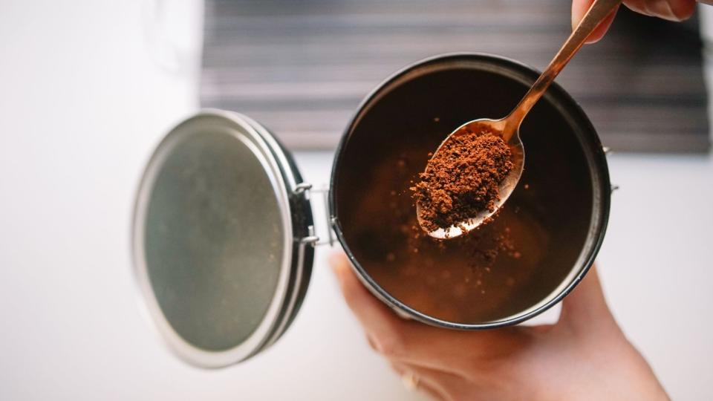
The metal coffee canister at (x=269, y=232) has a width of 0.09 metres.
The maximum extent of the metal coffee canister at (x=269, y=232) is roughly 0.19 metres.
Measured end to end, the spoon bowl at (x=503, y=183) is approximately 0.05 metres.
In reality, the coffee powder pile at (x=462, y=179) is 0.03 metres wide.
